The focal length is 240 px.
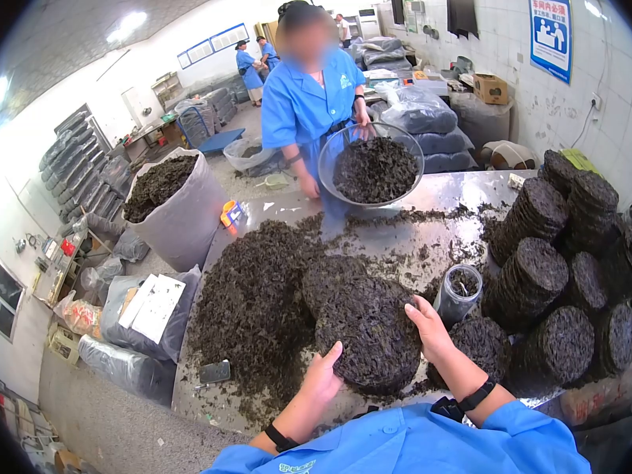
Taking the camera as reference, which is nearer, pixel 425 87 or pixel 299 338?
pixel 299 338

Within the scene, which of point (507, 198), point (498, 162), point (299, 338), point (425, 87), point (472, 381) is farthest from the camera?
point (425, 87)

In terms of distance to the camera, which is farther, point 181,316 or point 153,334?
point 181,316

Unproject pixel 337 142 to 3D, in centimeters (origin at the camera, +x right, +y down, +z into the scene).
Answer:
(9.9, -43.5, 105.4)

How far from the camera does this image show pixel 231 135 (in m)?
3.557

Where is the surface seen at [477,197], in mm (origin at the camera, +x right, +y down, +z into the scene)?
(780, -192, 979)

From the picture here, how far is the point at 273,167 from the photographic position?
2.599 meters

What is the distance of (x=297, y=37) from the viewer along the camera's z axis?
68.3 centimetres

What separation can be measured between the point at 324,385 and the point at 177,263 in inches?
51.83

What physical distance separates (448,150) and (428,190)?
79.1cm

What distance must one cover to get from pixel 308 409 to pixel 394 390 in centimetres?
24.5

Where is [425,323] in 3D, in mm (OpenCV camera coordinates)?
(181, 145, 355)

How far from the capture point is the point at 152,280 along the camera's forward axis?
96.5cm

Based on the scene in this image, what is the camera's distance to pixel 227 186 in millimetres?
2745

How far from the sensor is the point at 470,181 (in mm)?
1058

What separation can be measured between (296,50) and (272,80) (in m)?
0.161

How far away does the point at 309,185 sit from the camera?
1.155 m

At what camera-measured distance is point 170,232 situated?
1.073 metres

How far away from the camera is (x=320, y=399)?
35.3 cm

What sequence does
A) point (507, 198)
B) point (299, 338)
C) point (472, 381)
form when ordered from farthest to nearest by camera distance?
point (507, 198)
point (299, 338)
point (472, 381)

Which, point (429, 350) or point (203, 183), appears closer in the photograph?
point (429, 350)

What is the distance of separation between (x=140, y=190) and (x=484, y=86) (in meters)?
2.558

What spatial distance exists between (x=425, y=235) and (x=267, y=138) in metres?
0.776
